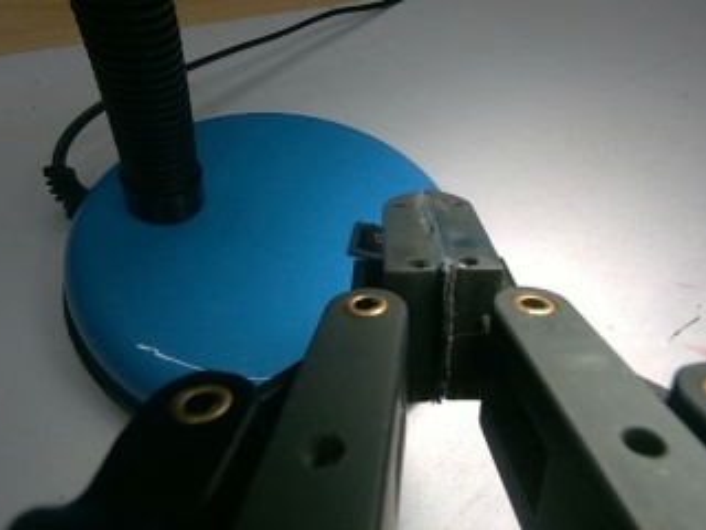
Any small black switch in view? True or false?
True.
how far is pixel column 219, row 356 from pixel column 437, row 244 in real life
3.1 inches or so.
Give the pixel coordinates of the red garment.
This image doesn't seem to have a red garment in it.
